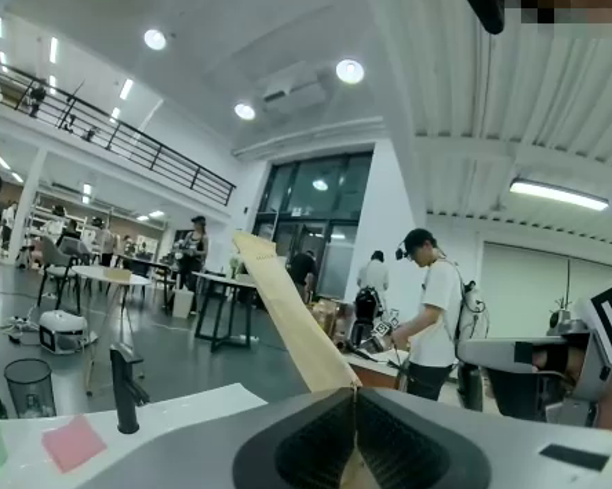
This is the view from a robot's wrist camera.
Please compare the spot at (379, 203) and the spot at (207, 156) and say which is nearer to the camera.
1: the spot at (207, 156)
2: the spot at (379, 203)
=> 2: the spot at (379, 203)
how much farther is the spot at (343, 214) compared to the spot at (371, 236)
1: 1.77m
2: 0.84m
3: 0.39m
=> 2: 0.84m
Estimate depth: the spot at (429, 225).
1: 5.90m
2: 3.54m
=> 2: 3.54m
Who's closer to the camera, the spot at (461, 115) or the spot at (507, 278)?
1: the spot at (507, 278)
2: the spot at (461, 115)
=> 2: the spot at (461, 115)
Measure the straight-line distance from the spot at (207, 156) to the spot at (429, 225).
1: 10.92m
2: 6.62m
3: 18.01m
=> 2: 6.62m
